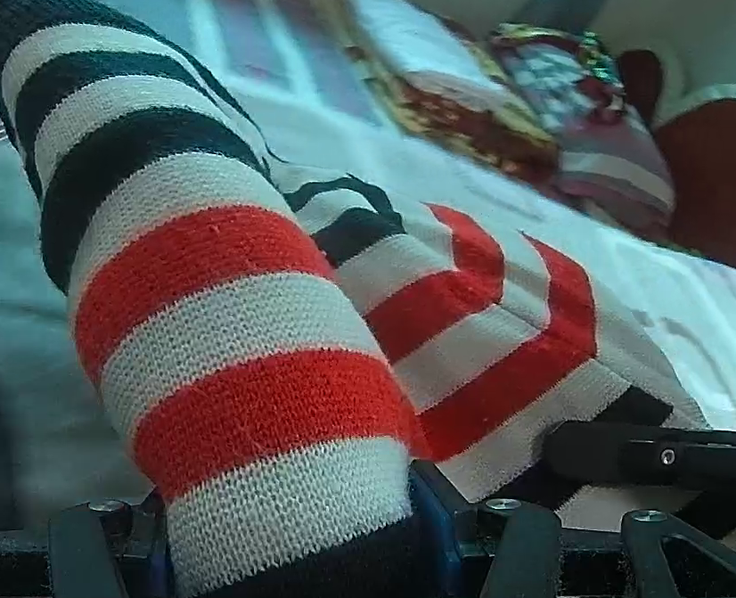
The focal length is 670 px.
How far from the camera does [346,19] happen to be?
1.621 metres

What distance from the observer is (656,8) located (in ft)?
7.042

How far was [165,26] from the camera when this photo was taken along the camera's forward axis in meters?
1.163

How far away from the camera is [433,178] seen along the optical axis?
52.5 centimetres

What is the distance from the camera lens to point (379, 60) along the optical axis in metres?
1.456

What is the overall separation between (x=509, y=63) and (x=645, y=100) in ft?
2.057

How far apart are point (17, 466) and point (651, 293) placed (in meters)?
0.647

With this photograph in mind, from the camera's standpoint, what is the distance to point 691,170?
196.7 cm

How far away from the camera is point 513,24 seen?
1929mm

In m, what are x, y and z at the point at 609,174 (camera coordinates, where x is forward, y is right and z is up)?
(1.659, 0.636, 0.327)

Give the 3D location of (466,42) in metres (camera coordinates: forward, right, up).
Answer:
(1.740, 0.280, 0.705)

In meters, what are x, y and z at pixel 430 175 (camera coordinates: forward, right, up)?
(0.526, 0.051, 0.098)

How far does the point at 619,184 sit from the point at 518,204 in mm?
1215

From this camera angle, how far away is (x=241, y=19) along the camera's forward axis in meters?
1.399

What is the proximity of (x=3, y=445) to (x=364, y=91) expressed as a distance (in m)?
1.384

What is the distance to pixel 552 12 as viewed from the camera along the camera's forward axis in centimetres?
207.1
